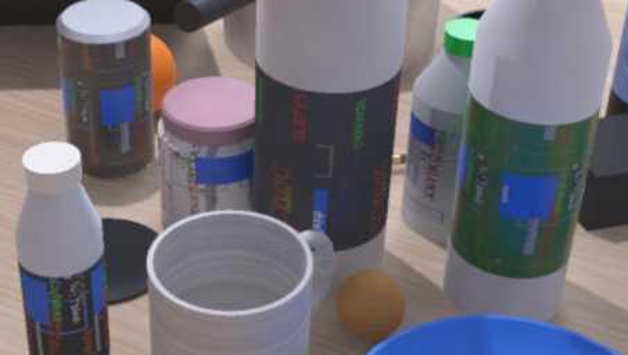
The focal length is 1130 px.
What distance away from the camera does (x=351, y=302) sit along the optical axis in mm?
682

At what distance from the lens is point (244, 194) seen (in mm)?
751

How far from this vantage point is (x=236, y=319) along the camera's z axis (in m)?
0.577

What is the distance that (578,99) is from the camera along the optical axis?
0.630 meters

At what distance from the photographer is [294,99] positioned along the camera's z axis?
65.2cm

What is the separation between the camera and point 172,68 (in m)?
0.886

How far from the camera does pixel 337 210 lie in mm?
692

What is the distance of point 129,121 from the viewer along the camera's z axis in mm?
804

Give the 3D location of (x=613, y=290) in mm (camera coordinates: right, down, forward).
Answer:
(195, 73, 755)

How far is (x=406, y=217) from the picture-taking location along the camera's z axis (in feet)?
2.623

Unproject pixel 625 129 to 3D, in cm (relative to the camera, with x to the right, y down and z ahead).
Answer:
(22.5, -3.5, 83.3)

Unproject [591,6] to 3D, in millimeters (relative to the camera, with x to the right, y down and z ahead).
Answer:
(149, -92, 615)
